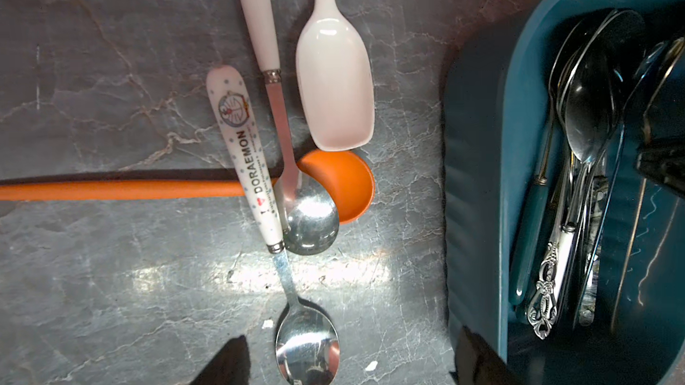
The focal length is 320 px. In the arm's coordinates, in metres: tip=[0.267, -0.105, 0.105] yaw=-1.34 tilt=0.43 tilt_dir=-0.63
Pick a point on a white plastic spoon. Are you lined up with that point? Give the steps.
White plastic spoon: pixel (333, 95)
Where the gripper would land: (303, 241)
Offset right in the picture ≈ 0.017 m
Offset up in the picture ≈ 0.072 m
Picture right, in the arm's axes = (cos(yaw), sin(yaw)) = (cos(-1.34), sin(-1.34)) = (0.229, -0.973)
Picture up, in the arm's axes = (-sin(yaw), cos(yaw)) = (0.973, 0.229)
Move = offset right · picture right + offset up · picture up = 0.017 · (0.229, -0.973) + 0.072 · (0.973, 0.229) = (0.074, 0.000) m
Target = tip + move = (0.267, -0.105) + (0.074, 0.000) = (0.341, -0.105) m
Length of the move = √(0.074² + 0.000²) = 0.074 m
Lined up (within 0.02 m)? 0.074 ≥ 0.02, so no
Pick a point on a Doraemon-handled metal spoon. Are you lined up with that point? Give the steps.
Doraemon-handled metal spoon: pixel (306, 356)
Where the gripper would land: (303, 241)
Offset right in the picture ≈ -0.001 m
Offset up in the picture ≈ -0.065 m
Picture right, in the arm's axes = (cos(yaw), sin(yaw)) = (cos(-1.34), sin(-1.34)) = (0.229, -0.973)
Picture up, in the arm's axes = (-sin(yaw), cos(yaw)) = (0.973, 0.229)
Move = offset right · picture right + offset up · picture up = -0.001 · (0.229, -0.973) + (-0.065) · (0.973, 0.229) = (-0.063, -0.014) m
Target = tip + move = (0.267, -0.105) + (-0.063, -0.014) = (0.204, -0.119) m
Length of the move = √((-0.063)² + (-0.014)²) = 0.065 m
Lined up (within 0.02 m)? 0.065 ≥ 0.02, so no
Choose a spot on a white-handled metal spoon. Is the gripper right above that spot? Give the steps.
White-handled metal spoon: pixel (312, 218)
Where the gripper would land: (303, 241)
Offset right in the picture ≈ 0.005 m
Offset up in the picture ≈ 0.013 m
Picture right, in the arm's axes = (cos(yaw), sin(yaw)) = (cos(-1.34), sin(-1.34)) = (0.229, -0.973)
Picture up, in the arm's axes = (-sin(yaw), cos(yaw)) = (0.973, 0.229)
Move = offset right · picture right + offset up · picture up = 0.005 · (0.229, -0.973) + 0.013 · (0.973, 0.229) = (0.014, -0.002) m
Target = tip + move = (0.267, -0.105) + (0.014, -0.002) = (0.281, -0.107) m
Length of the move = √(0.014² + (-0.002)²) = 0.014 m
Lined up (within 0.02 m)? 0.014 < 0.02, so yes
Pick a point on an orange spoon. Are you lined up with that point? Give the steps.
Orange spoon: pixel (100, 187)
Where the gripper would land: (303, 241)
Offset right in the picture ≈ -0.089 m
Offset up in the picture ≈ 0.034 m
Picture right, in the arm's axes = (cos(yaw), sin(yaw)) = (cos(-1.34), sin(-1.34)) = (0.229, -0.973)
Picture up, in the arm's axes = (-sin(yaw), cos(yaw)) = (0.973, 0.229)
Move = offset right · picture right + offset up · picture up = -0.089 · (0.229, -0.973) + 0.034 · (0.973, 0.229) = (0.013, 0.094) m
Target = tip + move = (0.267, -0.105) + (0.013, 0.094) = (0.280, -0.011) m
Length of the move = √(0.013² + 0.094²) = 0.095 m
Lined up (within 0.02 m)? 0.095 ≥ 0.02, so no
